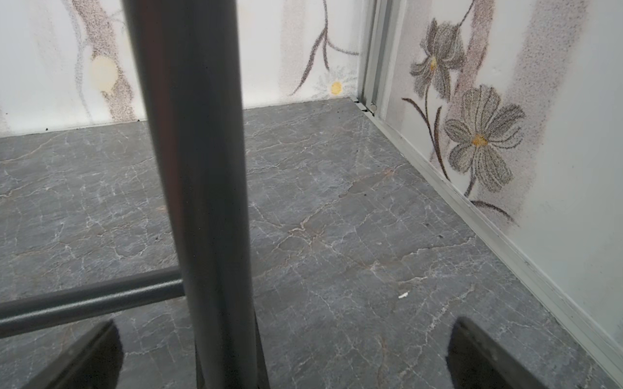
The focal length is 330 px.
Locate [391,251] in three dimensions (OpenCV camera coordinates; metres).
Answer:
(0.064, 0.042, 0.285)

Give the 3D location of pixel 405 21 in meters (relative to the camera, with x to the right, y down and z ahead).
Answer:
(0.122, -0.215, 0.430)

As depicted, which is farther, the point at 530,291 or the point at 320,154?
the point at 320,154

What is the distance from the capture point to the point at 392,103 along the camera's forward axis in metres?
0.493

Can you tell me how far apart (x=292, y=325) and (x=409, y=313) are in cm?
8.2

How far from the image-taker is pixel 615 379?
230 mm

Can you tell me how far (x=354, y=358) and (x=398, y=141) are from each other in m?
0.276

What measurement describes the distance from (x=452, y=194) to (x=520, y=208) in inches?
2.35

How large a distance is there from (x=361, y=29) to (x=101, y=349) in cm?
46.1

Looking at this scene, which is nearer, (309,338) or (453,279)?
(309,338)

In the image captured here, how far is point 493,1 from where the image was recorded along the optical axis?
0.318 metres

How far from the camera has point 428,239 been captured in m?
0.299

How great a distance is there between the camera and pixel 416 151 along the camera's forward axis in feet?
1.522

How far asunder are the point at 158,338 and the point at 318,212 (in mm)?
162

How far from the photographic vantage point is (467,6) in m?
0.344

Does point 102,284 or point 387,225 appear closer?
point 102,284

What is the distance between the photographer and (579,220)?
295mm

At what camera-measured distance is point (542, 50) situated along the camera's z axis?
289 mm

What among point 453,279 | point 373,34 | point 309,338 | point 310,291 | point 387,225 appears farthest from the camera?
point 373,34

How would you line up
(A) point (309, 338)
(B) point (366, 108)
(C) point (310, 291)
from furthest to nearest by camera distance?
(B) point (366, 108) → (C) point (310, 291) → (A) point (309, 338)

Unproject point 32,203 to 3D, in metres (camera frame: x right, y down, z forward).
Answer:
(-0.275, 0.008, 0.300)

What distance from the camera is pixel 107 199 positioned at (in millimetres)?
312

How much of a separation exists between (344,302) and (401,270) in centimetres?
5.5
